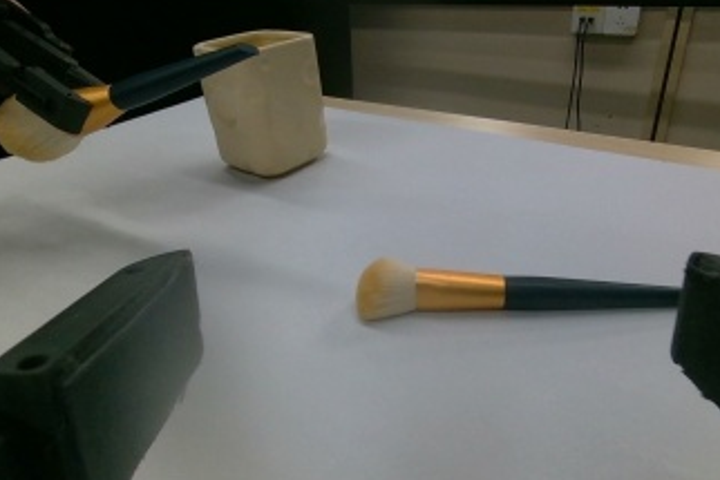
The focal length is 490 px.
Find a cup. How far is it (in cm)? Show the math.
Position in the image: (264, 92)
Edges: (208, 115), (321, 90)
Size in pixels = sqrt((321 - 208)**2 + (115 - 90)**2) = 116 px
Actual size ~ 9.9 cm
Distance = focal length * actual size / size in pixels = 490 * 9.9 / 116 = 41.8 cm
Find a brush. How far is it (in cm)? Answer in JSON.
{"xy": [403, 289], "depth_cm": 24.7}
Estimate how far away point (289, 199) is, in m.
0.383
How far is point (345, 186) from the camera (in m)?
0.397
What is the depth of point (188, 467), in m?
0.187
